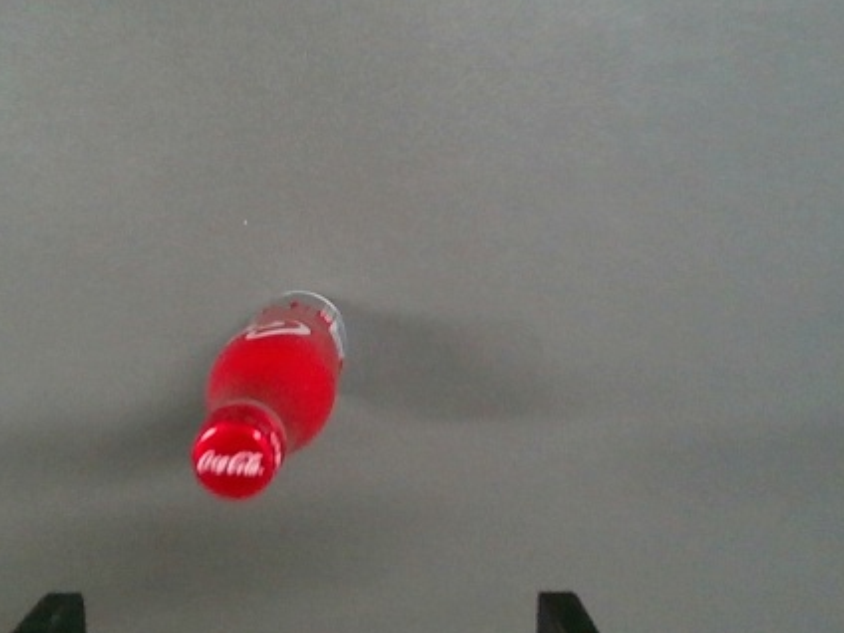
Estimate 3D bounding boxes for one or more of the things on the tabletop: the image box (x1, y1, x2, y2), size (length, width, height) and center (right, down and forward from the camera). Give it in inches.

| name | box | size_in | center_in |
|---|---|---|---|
| red Coca-Cola bottle | [193, 293, 344, 500] | [1.6, 1.5, 7.5] | [-2.1, 0.6, 12.0] |

